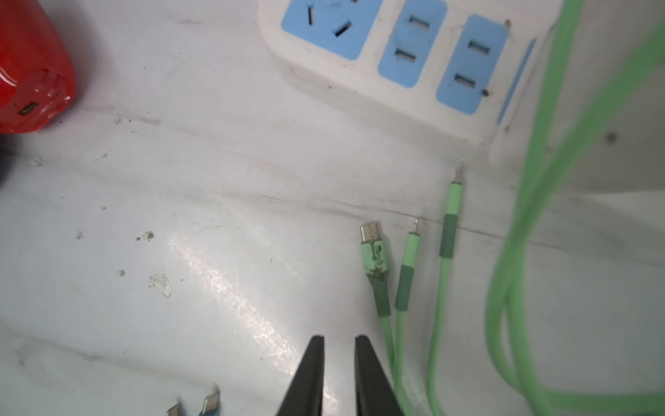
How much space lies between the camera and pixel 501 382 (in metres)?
0.12

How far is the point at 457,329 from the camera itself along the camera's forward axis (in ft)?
0.40

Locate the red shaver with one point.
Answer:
[13,62]

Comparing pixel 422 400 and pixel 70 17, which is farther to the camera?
pixel 70 17

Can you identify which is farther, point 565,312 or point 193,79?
point 193,79

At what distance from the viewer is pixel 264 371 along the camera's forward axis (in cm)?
13.1

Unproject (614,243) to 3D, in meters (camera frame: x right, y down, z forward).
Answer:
(0.127, 0.015, 0.115)

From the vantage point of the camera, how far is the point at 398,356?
0.12 meters

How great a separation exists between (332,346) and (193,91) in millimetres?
139

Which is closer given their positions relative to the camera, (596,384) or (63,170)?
(596,384)

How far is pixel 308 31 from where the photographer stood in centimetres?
10.3

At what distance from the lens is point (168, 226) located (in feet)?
0.45

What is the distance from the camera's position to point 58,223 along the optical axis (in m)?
0.14

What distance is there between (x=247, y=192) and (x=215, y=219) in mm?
21

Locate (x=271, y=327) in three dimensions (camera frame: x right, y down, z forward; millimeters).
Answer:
(-30, 55, 131)

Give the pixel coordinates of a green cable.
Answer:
(372, 248)

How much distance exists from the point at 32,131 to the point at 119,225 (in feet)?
0.23

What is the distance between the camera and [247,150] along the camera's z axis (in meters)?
0.13

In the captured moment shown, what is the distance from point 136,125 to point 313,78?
0.331ft
